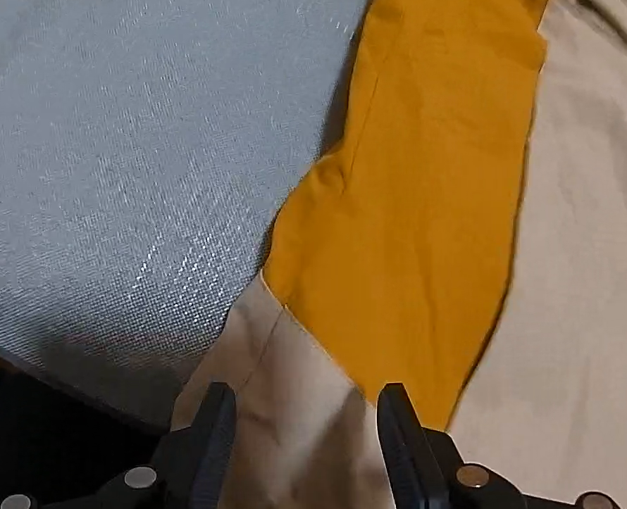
Tell me how far into the scene the bed near 63,84 sits, measured from the camera. Measure in metres. Return JSON. Answer: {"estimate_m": 0.155}
Can you estimate how far the bed near 63,84 is from pixel 58,182? Measure in metres. Return JSON. Answer: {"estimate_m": 0.046}
What's the straight distance from pixel 149,495 over to pixel 233,136? Measure in metres. Return JSON. Answer: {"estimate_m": 0.140}
